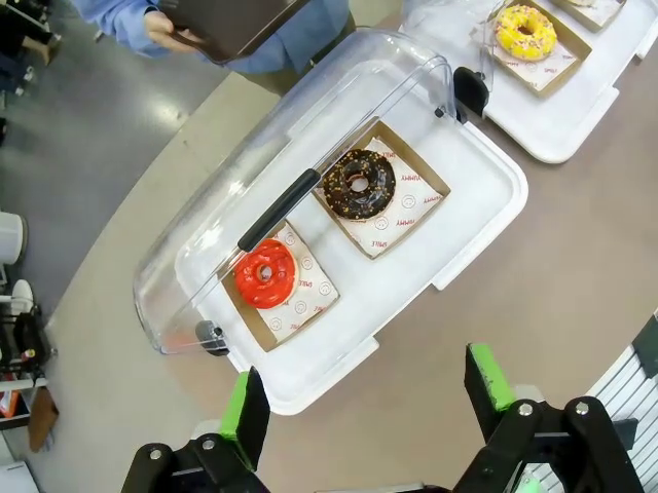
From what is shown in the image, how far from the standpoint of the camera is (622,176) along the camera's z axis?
1.410ft

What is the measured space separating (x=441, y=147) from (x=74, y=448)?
2.158m

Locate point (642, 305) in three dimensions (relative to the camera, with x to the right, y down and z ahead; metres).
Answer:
(0.467, 0.074, 0.397)

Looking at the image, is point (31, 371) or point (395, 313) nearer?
point (395, 313)

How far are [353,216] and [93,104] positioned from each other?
2188 millimetres

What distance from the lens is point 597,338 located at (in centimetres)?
40.7

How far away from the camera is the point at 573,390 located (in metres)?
0.401

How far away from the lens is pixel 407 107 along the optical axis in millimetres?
483

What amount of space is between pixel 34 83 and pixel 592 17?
131.83 inches

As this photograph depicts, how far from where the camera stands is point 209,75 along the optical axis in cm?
170.5

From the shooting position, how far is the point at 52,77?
2050 millimetres

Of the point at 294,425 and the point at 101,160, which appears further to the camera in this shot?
the point at 101,160

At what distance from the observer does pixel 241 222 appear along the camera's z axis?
0.493 meters

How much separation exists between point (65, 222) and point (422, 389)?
6.856ft

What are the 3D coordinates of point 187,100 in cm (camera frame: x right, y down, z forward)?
(-68.3, -78.8, 171.2)

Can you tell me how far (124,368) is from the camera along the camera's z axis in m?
1.480

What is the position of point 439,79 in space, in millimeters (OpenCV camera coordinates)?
(140, -208, 396)

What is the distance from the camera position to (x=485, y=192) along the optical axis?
446 millimetres

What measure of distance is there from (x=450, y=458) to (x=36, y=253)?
2.342 meters

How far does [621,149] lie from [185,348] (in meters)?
0.712
